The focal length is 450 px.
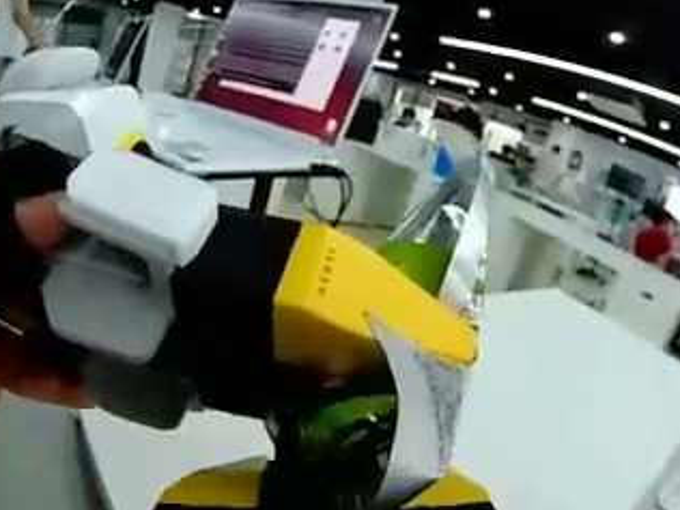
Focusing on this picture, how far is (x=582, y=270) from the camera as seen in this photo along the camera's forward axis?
4566 millimetres

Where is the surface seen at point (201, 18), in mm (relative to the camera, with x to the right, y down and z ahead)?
(-1637, -2855, 4761)

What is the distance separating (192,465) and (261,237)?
10.41 inches

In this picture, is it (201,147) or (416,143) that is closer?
(201,147)

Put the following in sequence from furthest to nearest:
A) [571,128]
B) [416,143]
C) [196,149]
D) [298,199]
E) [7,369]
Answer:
[571,128], [298,199], [416,143], [196,149], [7,369]

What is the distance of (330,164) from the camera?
0.581m

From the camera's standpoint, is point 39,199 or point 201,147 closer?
point 39,199

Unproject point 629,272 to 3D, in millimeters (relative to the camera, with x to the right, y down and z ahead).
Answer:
(1614, 89, 2170)

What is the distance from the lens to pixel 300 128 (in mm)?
623

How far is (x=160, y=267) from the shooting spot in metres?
0.092

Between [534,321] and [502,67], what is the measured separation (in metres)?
5.412

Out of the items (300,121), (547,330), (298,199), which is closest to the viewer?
(300,121)

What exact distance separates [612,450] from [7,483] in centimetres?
61.8

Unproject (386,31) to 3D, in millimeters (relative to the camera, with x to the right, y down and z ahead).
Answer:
(65, -307, 570)

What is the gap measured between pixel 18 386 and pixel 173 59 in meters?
5.642

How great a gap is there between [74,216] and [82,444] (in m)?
0.266

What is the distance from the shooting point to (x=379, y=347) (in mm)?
91

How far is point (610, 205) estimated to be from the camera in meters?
4.743

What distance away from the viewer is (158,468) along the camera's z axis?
0.911 ft

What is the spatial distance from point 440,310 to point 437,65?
6.019 m

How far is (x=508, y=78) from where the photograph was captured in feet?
17.446

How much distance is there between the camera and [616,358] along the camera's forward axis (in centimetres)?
77.9

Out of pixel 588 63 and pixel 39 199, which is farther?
pixel 588 63
